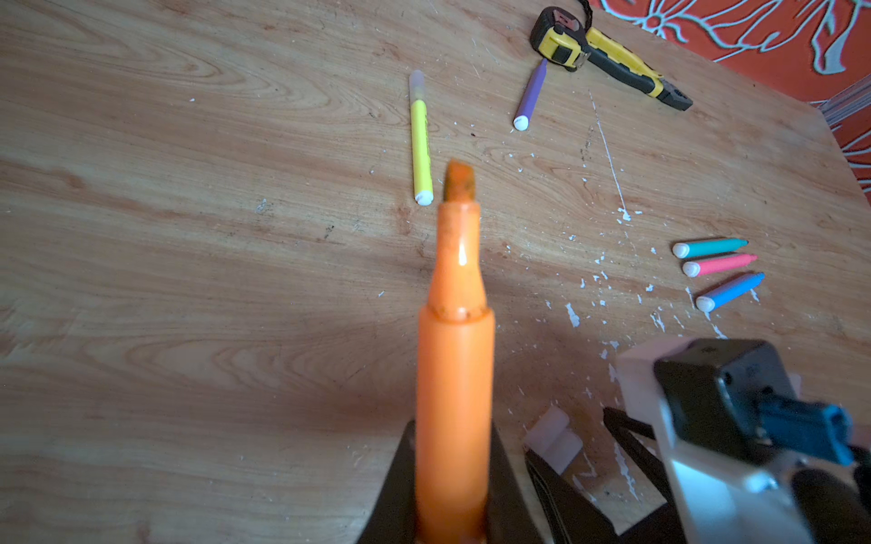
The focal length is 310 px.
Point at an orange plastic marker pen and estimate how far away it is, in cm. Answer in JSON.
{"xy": [457, 322], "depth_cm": 5.6}
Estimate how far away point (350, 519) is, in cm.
17.6
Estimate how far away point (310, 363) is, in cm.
19.7
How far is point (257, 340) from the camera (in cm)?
19.4
